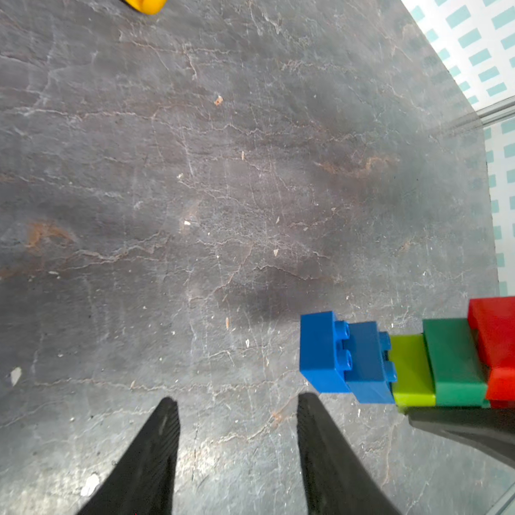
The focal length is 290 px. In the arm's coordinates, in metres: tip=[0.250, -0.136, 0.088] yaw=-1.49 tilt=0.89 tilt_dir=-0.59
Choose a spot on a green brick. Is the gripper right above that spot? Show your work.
Green brick: pixel (460, 381)
Where the gripper would land: (148, 374)
Offset right in the picture ≈ 0.101 m
Offset up in the picture ≈ 0.001 m
Picture right, in the arm's axes = (cos(yaw), sin(yaw)) = (cos(-1.49), sin(-1.49)) = (0.081, -0.997)
Picture up, in the arm's axes = (-sin(yaw), cos(yaw)) = (0.997, 0.081)
Move = offset right × picture right + offset up × picture up = 0.101 × (0.081, -0.997) + 0.001 × (0.997, 0.081) = (0.009, -0.101) m
Target = tip + move = (0.250, -0.136) + (0.009, -0.101) = (0.259, -0.237) m
Length of the move = √(0.009² + (-0.101)²) = 0.101 m
Lined up (within 0.02 m)? 0.101 ≥ 0.02, so no
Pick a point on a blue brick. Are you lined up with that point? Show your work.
Blue brick: pixel (371, 376)
Where the gripper would land: (148, 374)
Offset right in the picture ≈ 0.088 m
Offset up in the picture ≈ 0.000 m
Picture right, in the arm's axes = (cos(yaw), sin(yaw)) = (cos(-1.49), sin(-1.49)) = (0.081, -0.997)
Picture up, in the arm's axes = (-sin(yaw), cos(yaw)) = (0.997, 0.081)
Move = offset right × picture right + offset up × picture up = 0.088 × (0.081, -0.997) + 0.000 × (0.997, 0.081) = (0.007, -0.088) m
Target = tip + move = (0.250, -0.136) + (0.007, -0.088) = (0.257, -0.224) m
Length of the move = √(0.007² + (-0.088)²) = 0.088 m
Lined up (within 0.02 m)? 0.088 ≥ 0.02, so no
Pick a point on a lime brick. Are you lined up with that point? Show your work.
Lime brick: pixel (414, 392)
Where the gripper would land: (148, 374)
Offset right in the picture ≈ 0.105 m
Offset up in the picture ≈ -0.007 m
Picture right, in the arm's axes = (cos(yaw), sin(yaw)) = (cos(-1.49), sin(-1.49)) = (0.081, -0.997)
Picture up, in the arm's axes = (-sin(yaw), cos(yaw)) = (0.997, 0.081)
Move = offset right × picture right + offset up × picture up = 0.105 × (0.081, -0.997) + (-0.007) × (0.997, 0.081) = (0.002, -0.105) m
Target = tip + move = (0.250, -0.136) + (0.002, -0.105) = (0.252, -0.241) m
Length of the move = √(0.002² + (-0.105)²) = 0.105 m
Lined up (within 0.02 m)? 0.105 ≥ 0.02, so no
